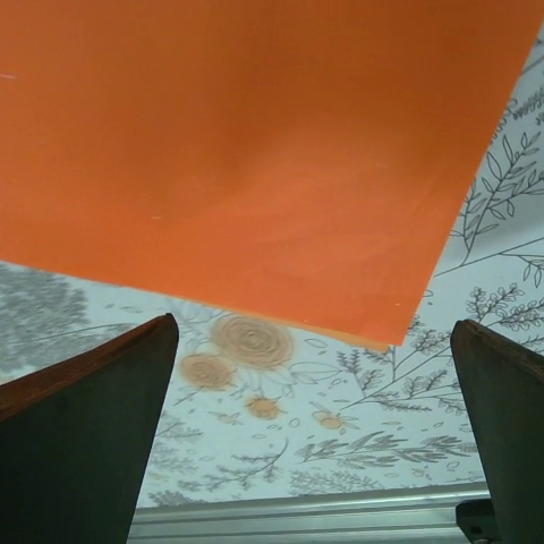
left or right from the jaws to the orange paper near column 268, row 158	Left
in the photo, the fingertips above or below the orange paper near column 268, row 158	Below
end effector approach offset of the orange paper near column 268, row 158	0.04 metres
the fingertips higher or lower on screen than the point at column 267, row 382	Higher
